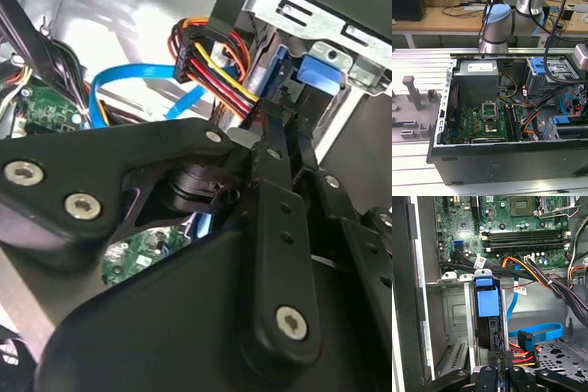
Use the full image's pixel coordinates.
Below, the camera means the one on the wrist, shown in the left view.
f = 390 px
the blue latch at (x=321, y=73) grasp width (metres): 0.010
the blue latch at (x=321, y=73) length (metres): 0.018
